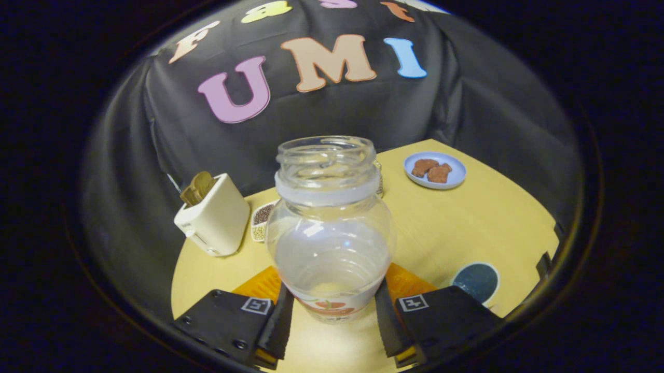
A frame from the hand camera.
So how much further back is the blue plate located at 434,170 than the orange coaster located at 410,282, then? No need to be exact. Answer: Around 35 centimetres.
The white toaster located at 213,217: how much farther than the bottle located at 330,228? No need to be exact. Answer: Around 21 centimetres.
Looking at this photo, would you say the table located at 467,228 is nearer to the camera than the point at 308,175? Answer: No.
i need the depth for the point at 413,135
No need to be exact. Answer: Around 72 centimetres.
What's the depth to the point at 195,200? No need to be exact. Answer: Around 29 centimetres.
